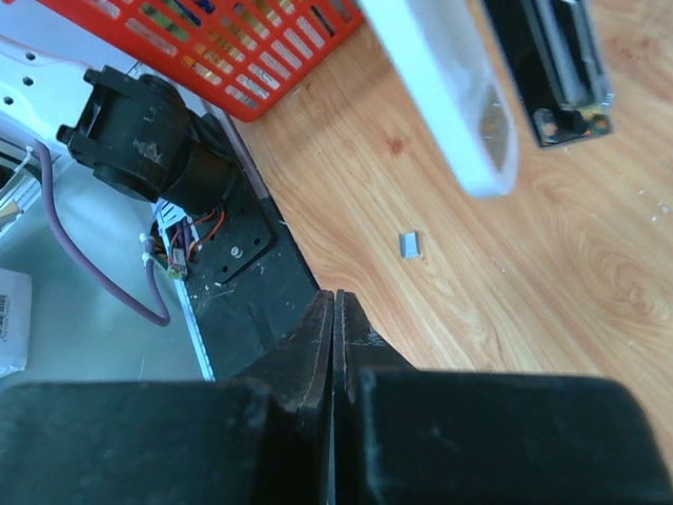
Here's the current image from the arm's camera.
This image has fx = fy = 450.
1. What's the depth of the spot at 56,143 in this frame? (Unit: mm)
315 millimetres
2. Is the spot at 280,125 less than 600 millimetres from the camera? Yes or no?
Yes
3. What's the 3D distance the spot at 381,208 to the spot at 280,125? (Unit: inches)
6 inches
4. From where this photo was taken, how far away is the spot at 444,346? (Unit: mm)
298 millimetres
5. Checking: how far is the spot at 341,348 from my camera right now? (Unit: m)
0.10 metres
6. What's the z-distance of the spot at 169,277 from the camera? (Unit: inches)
17 inches
